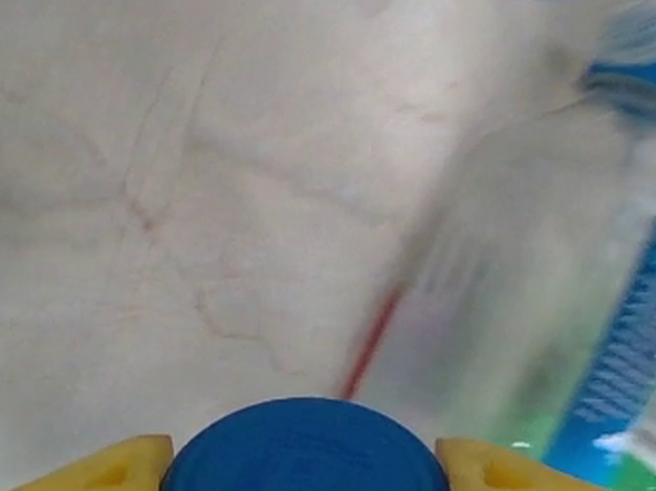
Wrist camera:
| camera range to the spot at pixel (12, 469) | 13.5 centimetres |
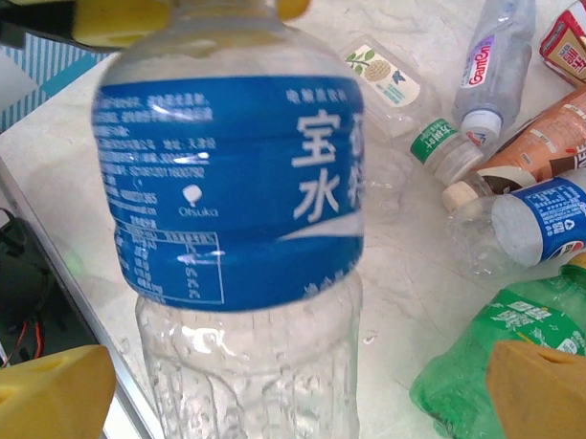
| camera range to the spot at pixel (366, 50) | 34.8 centimetres |
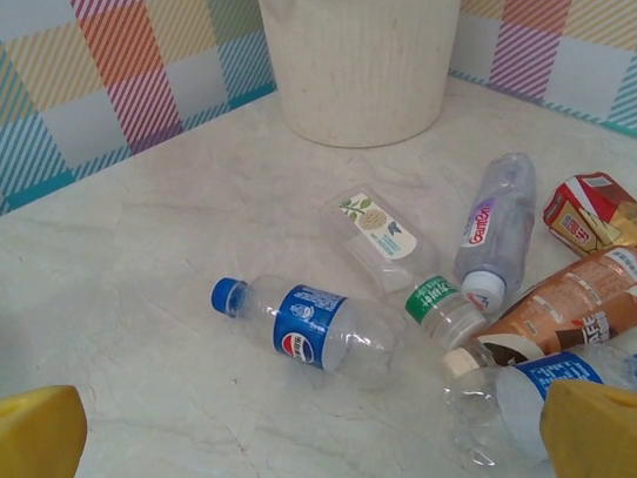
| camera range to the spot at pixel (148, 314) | 41.4 centimetres |
